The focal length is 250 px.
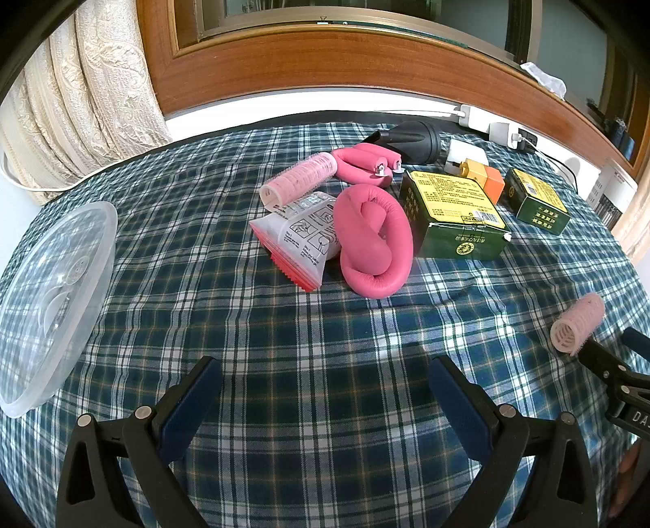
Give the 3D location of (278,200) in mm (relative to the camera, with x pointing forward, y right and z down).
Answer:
(171, -35, -61)

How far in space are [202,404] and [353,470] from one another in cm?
6.9

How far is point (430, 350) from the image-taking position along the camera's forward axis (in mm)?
120

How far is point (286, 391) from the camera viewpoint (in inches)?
4.27

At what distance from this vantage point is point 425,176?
16.2 centimetres

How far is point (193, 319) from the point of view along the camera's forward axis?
130mm

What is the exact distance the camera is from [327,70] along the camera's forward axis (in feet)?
0.923

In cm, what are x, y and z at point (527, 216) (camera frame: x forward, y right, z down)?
(18.5, 20.1, -7.0)

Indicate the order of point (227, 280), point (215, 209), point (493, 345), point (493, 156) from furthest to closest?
point (493, 156)
point (215, 209)
point (227, 280)
point (493, 345)

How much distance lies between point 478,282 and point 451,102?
395mm

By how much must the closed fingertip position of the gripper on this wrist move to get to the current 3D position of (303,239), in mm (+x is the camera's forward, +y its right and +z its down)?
(0, -12, -59)

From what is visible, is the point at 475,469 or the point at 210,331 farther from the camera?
the point at 210,331

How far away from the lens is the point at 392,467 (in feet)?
0.283

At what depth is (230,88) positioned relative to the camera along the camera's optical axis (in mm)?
282

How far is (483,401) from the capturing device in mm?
66

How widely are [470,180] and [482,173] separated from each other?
34mm

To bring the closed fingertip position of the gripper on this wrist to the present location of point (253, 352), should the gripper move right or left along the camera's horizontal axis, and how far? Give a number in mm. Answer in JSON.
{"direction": "left", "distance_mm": 37}

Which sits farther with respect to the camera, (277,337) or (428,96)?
(428,96)

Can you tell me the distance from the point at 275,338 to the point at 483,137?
1.620 ft

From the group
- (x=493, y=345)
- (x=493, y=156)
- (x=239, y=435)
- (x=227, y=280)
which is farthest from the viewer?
(x=493, y=156)

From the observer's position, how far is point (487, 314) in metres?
0.130

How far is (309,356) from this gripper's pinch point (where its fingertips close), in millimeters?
14

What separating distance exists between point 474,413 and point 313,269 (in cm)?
10.0

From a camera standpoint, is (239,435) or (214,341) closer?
(239,435)

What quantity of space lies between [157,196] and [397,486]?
0.315 m

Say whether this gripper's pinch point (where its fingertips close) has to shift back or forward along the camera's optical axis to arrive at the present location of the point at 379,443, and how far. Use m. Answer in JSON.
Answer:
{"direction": "back", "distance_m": 0.037}

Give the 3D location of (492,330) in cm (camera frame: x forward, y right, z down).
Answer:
(12.4, 9.8, 2.7)
